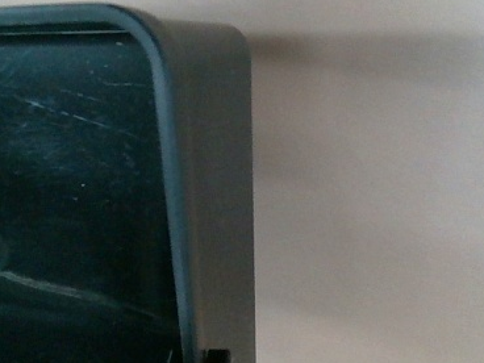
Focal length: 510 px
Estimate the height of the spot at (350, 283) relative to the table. Roughly 0.0cm.
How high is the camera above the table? Roughly 31.0cm.
